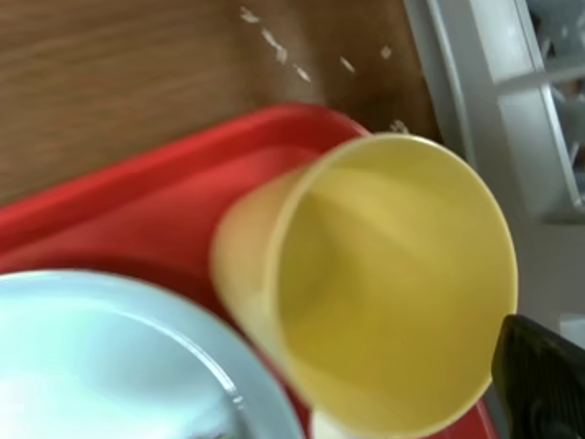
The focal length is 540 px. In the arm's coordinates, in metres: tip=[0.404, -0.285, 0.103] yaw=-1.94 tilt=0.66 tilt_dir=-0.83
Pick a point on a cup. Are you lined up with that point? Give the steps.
Cup: at (367, 277)
Spot straight below the gripper: (155, 285)
Offset right in the image ~ 0.074 m
Offset up in the image ~ 0.002 m
Image right, in the arm's axes = (cos(yaw), sin(yaw)) = (cos(-1.94), sin(-1.94)) = (-0.361, -0.933)
Image up, in the arm's axes = (-sin(yaw), cos(yaw)) = (0.933, -0.361)
Move = offset right * image right + offset up * image up = 0.074 * (-0.361, -0.933) + 0.002 * (0.933, -0.361) = (-0.025, -0.070) m
New position = tip + move = (0.404, -0.285) + (-0.025, -0.070) = (0.379, -0.355) m
Length of the move = sqrt((-0.025)**2 + (-0.070)**2) = 0.074 m
Lined up (within 0.02 m)? 0.074 >= 0.02, so no
